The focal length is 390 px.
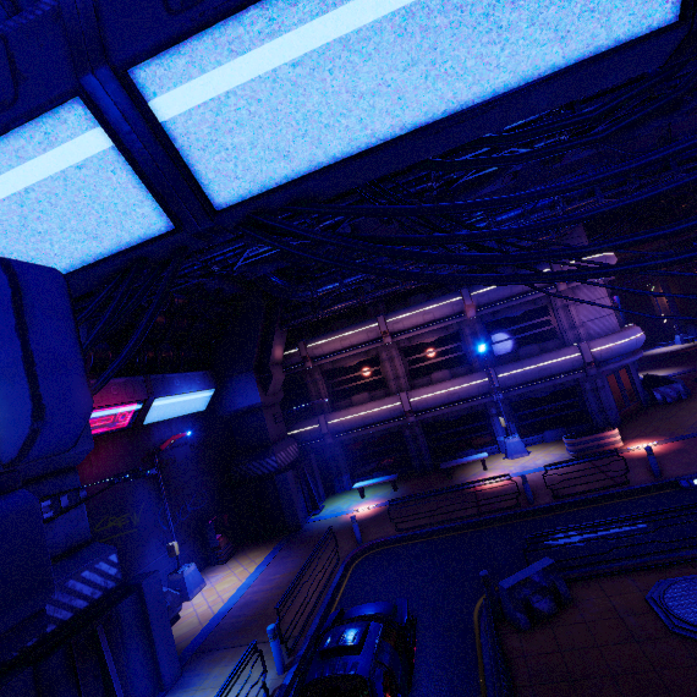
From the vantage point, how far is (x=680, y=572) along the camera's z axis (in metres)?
8.87

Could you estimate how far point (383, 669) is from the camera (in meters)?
6.97

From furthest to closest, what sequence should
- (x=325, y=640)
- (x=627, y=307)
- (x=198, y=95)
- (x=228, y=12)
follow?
(x=627, y=307) > (x=325, y=640) > (x=198, y=95) > (x=228, y=12)

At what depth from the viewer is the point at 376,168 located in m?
4.00

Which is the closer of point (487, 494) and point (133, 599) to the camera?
point (133, 599)

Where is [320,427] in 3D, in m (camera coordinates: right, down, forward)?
(-1.58, 4.61, 23.34)

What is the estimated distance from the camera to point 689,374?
26538mm

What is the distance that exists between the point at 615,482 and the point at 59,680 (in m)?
16.8

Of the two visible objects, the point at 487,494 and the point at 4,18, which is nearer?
the point at 4,18

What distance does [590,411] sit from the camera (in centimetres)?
2070

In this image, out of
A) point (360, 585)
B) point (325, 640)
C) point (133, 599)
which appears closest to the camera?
point (325, 640)

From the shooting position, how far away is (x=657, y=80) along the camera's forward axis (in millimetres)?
4049

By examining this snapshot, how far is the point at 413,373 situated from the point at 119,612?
56.2 ft

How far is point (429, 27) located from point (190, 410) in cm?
1970

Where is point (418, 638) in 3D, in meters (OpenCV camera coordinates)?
(1.74, 7.06, 9.77)

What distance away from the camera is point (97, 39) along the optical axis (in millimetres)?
3272

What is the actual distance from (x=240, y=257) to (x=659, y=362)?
130 ft

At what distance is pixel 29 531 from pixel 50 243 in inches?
147

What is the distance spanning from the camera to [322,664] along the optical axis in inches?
289

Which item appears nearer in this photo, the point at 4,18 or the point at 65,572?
the point at 4,18

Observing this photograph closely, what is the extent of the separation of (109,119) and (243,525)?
67.1 ft

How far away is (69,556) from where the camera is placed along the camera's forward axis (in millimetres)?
9941

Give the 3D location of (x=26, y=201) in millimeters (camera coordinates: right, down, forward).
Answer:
(-3324, -1531, 4103)
